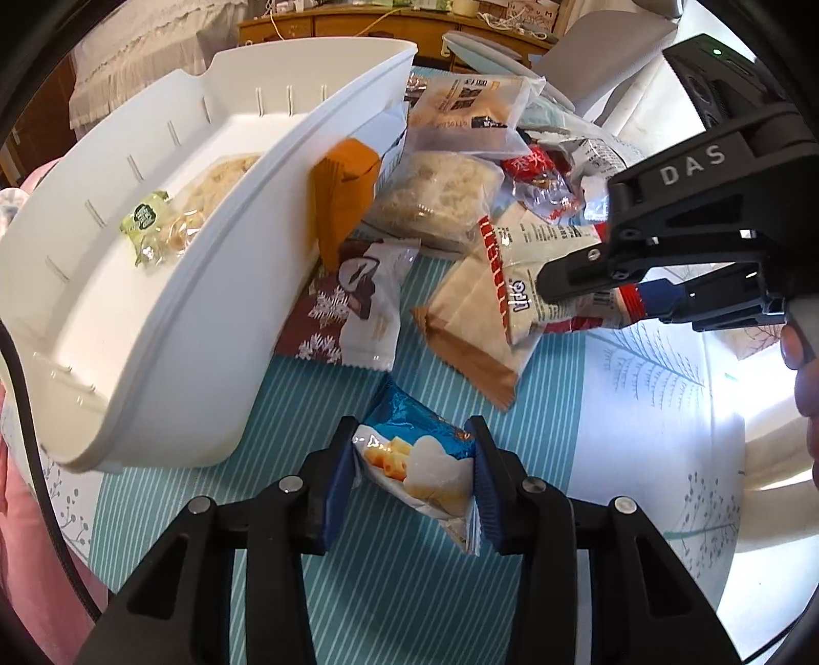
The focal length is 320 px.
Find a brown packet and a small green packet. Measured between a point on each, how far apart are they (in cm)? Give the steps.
Brown packet: at (461, 329), depth ~ 14.1 cm
Small green packet: at (157, 204), depth ~ 15.3 cm
Gap across the image ~ 22.3 cm
Depth gap = 15.3 - 14.1 = 1.2 cm
Distance = sqrt(gap across the image**2 + depth gap**2) = sqrt(22.3**2 + 1.2**2) = 22.3 cm
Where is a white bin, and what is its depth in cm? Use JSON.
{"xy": [143, 366], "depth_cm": 4.9}
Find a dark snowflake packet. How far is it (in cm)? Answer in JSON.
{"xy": [345, 317], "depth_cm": 13.4}
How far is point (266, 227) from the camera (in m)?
0.090
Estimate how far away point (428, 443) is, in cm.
10.6
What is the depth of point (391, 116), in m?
0.158
